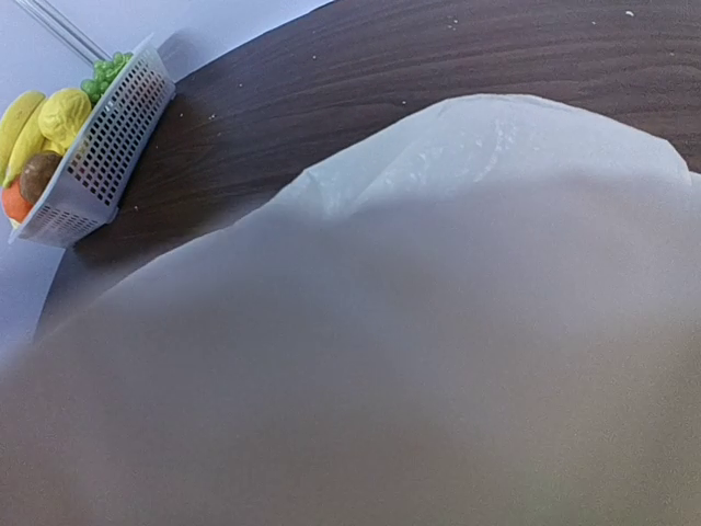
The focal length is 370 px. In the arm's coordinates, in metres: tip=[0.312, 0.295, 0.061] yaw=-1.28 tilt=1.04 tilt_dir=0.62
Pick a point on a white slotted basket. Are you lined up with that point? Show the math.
White slotted basket: pixel (79, 202)
Going straight down, the gripper lands at: (400, 459)
Gap right in the image ≈ -0.365 m
Gap up in the image ≈ 0.249 m
Image right, in the arm's axes = (cos(yaw), sin(yaw)) = (cos(-1.28), sin(-1.28)) = (0.287, -0.958)
Image up, in the arm's axes = (-sin(yaw), cos(yaw)) = (0.958, 0.287)
Move = gap right × image right + gap up × image up = -0.365 × (0.287, -0.958) + 0.249 × (0.958, 0.287) = (0.134, 0.421) m
Target = tip + move = (0.312, 0.295) + (0.134, 0.421) = (0.446, 0.716) m
Length of the move = √(0.134² + 0.421²) = 0.442 m
Lined up (within 0.02 m)? 0.442 ≥ 0.02, so no
